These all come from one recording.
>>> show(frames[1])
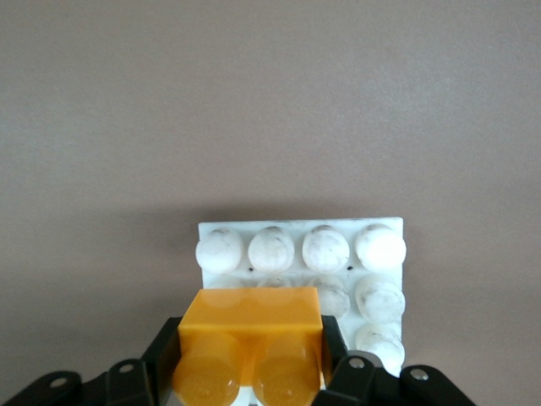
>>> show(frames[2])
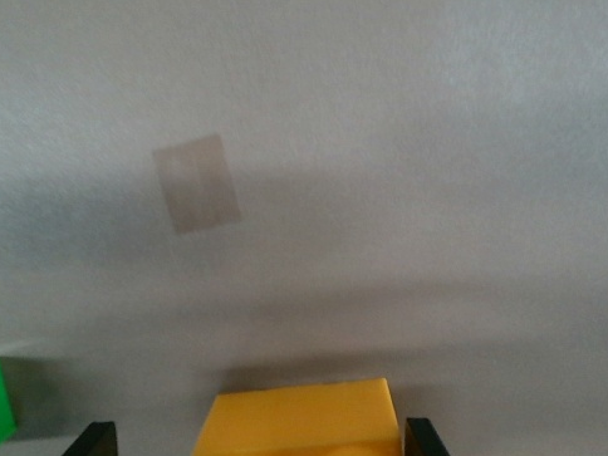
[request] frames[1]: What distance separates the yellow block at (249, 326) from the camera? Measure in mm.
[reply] 136
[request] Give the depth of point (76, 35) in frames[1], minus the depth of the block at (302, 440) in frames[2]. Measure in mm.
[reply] 63
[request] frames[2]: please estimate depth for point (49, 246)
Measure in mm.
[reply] 167
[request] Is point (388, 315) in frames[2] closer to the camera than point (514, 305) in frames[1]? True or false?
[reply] True
